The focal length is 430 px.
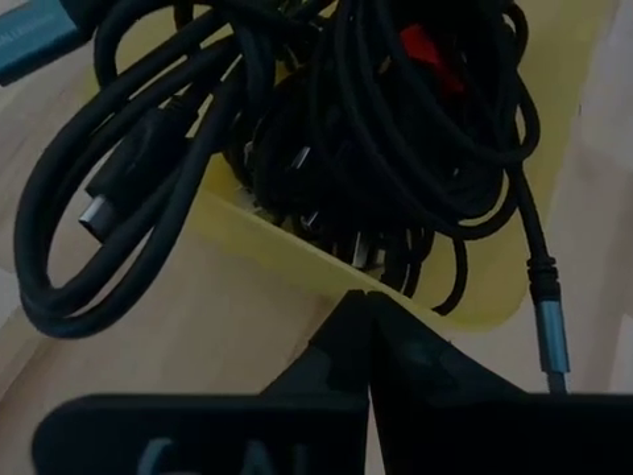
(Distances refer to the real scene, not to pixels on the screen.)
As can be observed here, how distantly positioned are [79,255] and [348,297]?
0.365 ft

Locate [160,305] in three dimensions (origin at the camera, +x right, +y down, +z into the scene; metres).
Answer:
(-0.058, 0.025, 0.160)

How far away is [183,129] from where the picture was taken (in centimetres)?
9.5

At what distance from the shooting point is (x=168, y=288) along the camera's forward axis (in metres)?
0.163

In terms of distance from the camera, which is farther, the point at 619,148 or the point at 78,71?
the point at 619,148

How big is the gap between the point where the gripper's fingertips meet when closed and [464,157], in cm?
5.5

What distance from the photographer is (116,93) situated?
3.52 inches

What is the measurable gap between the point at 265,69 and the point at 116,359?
11.3 cm

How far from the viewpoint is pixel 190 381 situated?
156 millimetres

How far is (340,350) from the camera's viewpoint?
72 mm

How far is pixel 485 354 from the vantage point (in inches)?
7.14

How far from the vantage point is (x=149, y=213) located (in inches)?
3.29

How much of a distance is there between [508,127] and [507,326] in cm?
9.8

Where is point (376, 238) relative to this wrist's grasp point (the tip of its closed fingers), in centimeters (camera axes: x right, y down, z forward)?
(0.7, -2.0, 4.2)

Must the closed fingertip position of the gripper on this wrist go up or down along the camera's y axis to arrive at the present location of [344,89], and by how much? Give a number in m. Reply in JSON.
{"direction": "up", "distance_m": 0.060}

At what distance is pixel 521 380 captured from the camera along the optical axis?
181 mm

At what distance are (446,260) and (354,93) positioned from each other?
0.309 feet

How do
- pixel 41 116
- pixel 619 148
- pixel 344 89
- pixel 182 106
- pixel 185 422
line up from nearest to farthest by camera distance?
pixel 185 422 < pixel 182 106 < pixel 344 89 < pixel 41 116 < pixel 619 148

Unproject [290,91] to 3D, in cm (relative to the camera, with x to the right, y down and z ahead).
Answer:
(-0.8, -4.6, 13.7)

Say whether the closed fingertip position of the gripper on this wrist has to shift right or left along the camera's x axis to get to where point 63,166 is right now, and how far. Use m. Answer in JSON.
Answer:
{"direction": "left", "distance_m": 0.064}

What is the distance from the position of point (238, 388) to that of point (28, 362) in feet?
0.234

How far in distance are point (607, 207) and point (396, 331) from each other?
196 millimetres

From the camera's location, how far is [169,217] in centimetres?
8.4

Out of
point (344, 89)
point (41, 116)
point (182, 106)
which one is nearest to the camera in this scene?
point (182, 106)

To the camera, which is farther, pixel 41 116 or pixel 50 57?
pixel 41 116

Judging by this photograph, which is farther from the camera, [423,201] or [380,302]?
[423,201]

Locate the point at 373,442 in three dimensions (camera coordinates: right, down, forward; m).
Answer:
(0.022, 0.079, 0.163)
